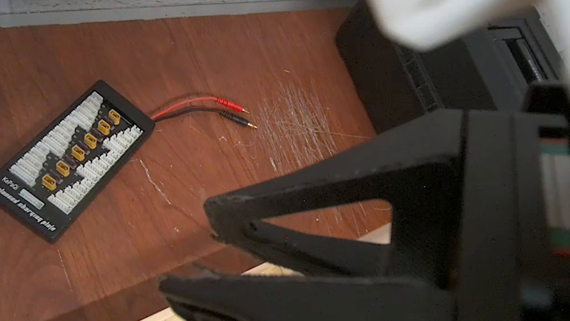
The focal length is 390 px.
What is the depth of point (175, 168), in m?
0.411
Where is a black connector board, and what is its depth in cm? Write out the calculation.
Pixel: (51, 179)
Edges: (15, 217), (122, 97)
Size in pixels = sqrt((122 - 15)^2 + (217 - 97)^2) = 161 px
Physical size: about 14.0 cm
Depth = focal length * physical size / size in pixels = 390 * 14.0 / 161 = 33.9 cm
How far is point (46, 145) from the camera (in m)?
0.347
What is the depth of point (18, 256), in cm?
32.4
